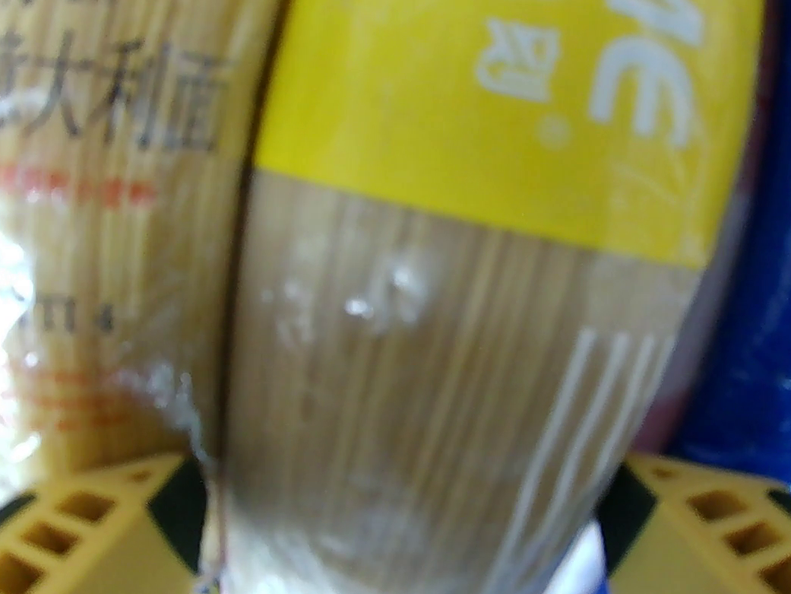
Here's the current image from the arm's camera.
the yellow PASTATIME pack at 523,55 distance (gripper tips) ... 8.0 cm
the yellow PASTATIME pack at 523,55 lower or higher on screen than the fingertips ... higher
